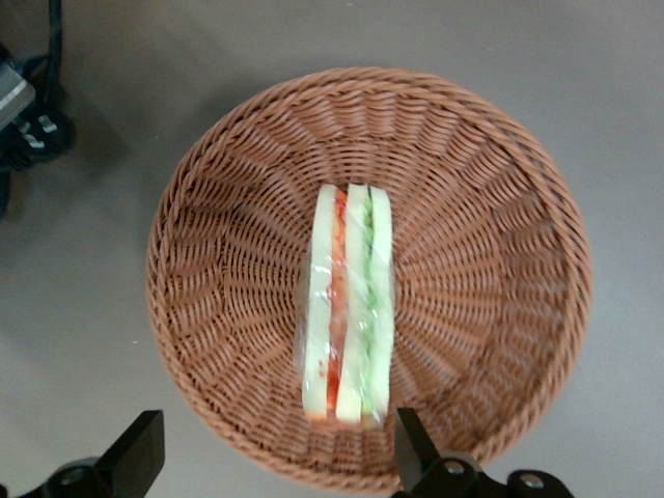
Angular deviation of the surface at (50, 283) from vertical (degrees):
90
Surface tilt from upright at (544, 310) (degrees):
28
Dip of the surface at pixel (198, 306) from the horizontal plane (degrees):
63
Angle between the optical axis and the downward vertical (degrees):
11
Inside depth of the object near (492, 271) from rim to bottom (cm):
4.3
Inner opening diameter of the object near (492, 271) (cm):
27.4
